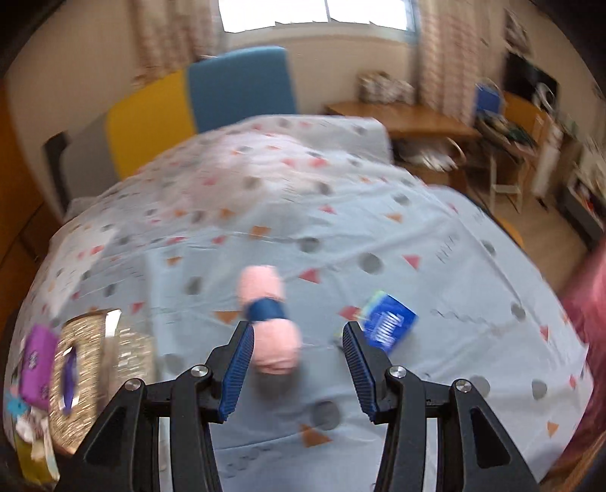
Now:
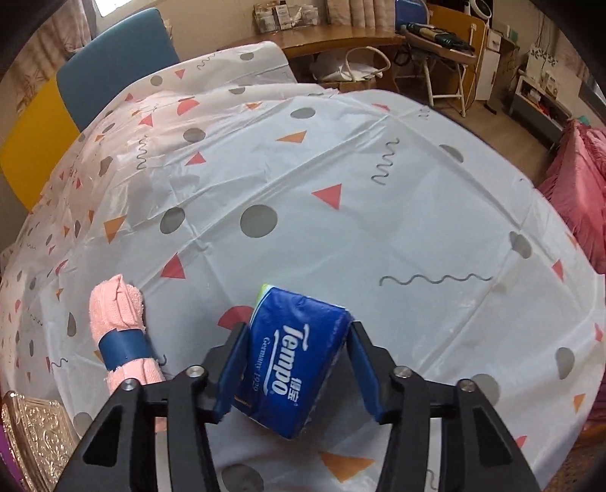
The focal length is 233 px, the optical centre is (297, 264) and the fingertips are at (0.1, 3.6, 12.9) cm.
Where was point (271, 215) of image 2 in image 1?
[377, 262]
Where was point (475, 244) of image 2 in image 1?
[488, 304]
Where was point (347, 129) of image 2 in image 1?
[428, 220]
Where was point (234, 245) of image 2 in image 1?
[354, 273]
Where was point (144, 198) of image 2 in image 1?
[289, 222]
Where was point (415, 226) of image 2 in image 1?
[455, 287]
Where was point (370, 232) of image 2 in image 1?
[430, 285]
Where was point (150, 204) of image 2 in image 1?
[291, 228]
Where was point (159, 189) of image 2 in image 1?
[301, 220]
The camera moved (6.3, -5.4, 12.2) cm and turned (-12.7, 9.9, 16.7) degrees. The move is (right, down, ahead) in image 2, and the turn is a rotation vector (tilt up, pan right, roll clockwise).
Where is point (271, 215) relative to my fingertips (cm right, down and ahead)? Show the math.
Same point in image 1: (377, 262)
Lens distortion: too large to triangulate
Estimated depth ≈ 18.5 cm
Right of the camera = (x − centre x) × depth / focal length = (271 − 297) × 18.5 / 233 = -2.1 cm
Down from the camera = (y − centre y) × depth / focal length = (215 − 264) × 18.5 / 233 = -3.9 cm
Offset = (right, down, depth) − fingertips = (-2.1, -3.9, 18.5) − (0.1, 3.6, 12.9) = (-2.2, -7.5, 5.6) cm
Between the fingers? no
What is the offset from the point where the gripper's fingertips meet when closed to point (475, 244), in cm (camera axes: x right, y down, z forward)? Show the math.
Same point in image 1: (488, 304)
Lens distortion: too large to triangulate
Estimated depth ≈ 14.6 cm
Right of the camera ≈ 14.3 cm
Down from the camera ≈ -1.6 cm
Offset = (right, down, depth) − fingertips = (14.3, -1.6, 14.6) − (0.1, 3.6, 12.9) = (14.2, -5.2, 1.7) cm
Between the fingers? no
